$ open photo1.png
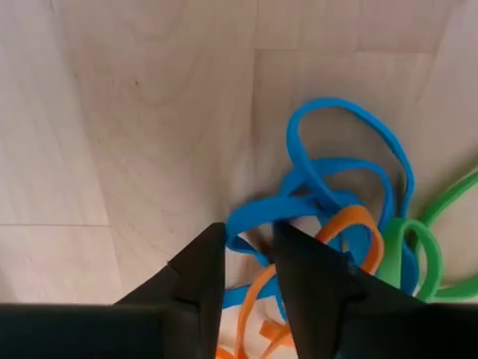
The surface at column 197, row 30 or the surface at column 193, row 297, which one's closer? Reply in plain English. The surface at column 193, row 297, I think.
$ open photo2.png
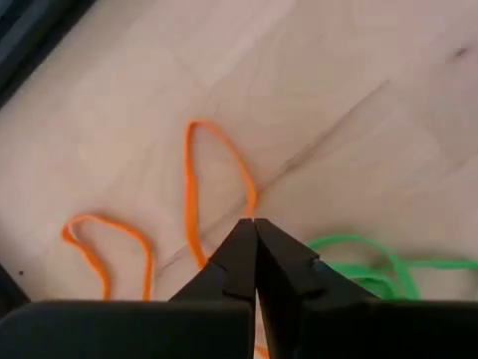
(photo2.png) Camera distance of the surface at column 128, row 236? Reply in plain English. It's roughly 15.5 cm from the lens.
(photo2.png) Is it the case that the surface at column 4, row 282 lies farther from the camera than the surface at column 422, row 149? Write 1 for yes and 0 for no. 1
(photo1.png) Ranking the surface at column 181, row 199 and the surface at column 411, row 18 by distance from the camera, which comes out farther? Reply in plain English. The surface at column 181, row 199 is more distant.
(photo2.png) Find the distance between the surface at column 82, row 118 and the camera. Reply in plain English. Close to 15.0 cm.
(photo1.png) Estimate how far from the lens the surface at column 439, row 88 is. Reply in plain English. Close to 8.7 cm.
